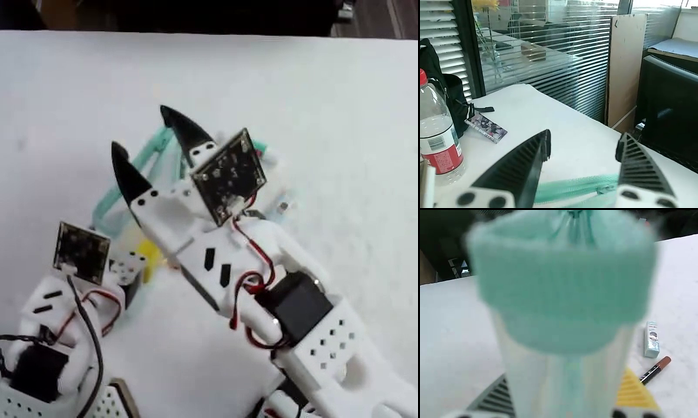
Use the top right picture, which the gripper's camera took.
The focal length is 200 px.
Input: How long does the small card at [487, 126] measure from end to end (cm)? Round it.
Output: 9 cm
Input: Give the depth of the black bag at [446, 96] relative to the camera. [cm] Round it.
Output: 40 cm
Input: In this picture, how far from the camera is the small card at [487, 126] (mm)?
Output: 490 mm
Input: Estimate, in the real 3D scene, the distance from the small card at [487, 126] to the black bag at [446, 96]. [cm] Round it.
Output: 12 cm
